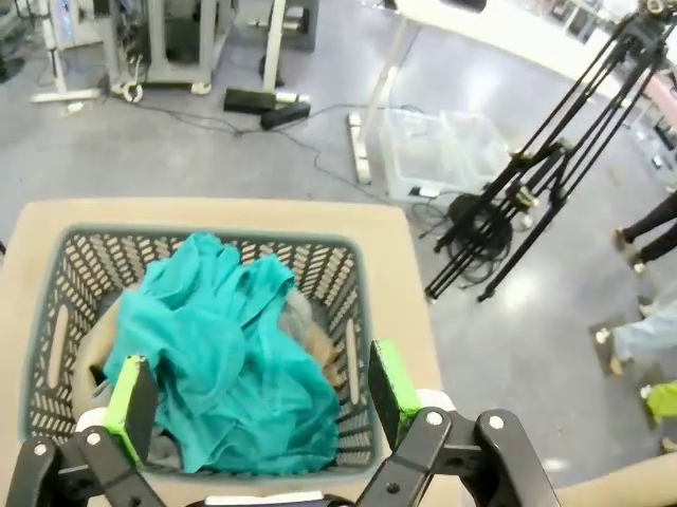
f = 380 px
Input: What's the camera depth reading for point column 243, row 48? Answer in feet. Digits only.
Output: 7.3
Input: So which is further, point column 611, row 224 or the teal tee at pixel column 221, row 358?
Output: point column 611, row 224
Input: Is point column 152, row 219 in front of point column 32, row 138, as seen from the camera?
Output: Yep.
Input: distance from camera to point column 136, row 236? Answer in feet. Digits only.
Output: 1.1
Input: Which is the more distant of point column 585, row 217 and point column 572, row 52?
Output: point column 585, row 217
